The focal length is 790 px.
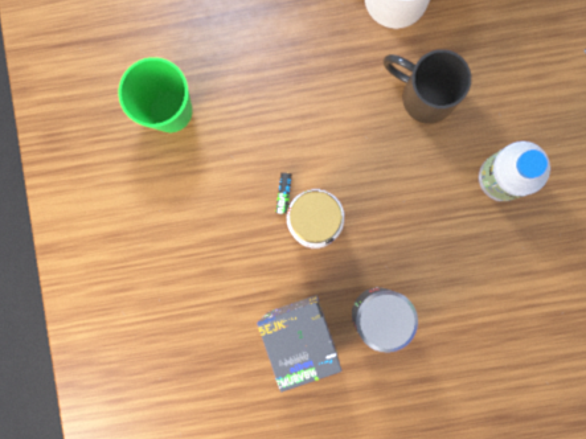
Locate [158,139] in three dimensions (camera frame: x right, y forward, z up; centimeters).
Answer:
(-16.8, 98.8, 10.0)

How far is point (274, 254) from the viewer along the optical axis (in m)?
0.976

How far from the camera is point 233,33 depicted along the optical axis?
3.256 feet

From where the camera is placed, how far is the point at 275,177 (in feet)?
3.219

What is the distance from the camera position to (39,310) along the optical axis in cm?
180.3

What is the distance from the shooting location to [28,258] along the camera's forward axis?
71.26 inches

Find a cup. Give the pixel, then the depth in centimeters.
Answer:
(156, 95), 98.5 centimeters

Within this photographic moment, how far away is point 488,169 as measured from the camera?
3.020 ft

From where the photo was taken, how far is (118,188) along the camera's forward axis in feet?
3.234

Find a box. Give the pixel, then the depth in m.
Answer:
(299, 344), 0.795 m

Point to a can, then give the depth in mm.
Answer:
(384, 319), 847 mm

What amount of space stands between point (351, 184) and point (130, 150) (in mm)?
278

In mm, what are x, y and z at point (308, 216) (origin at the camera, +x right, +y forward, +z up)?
(17, 852, 4)

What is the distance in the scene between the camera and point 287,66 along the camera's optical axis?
988 millimetres
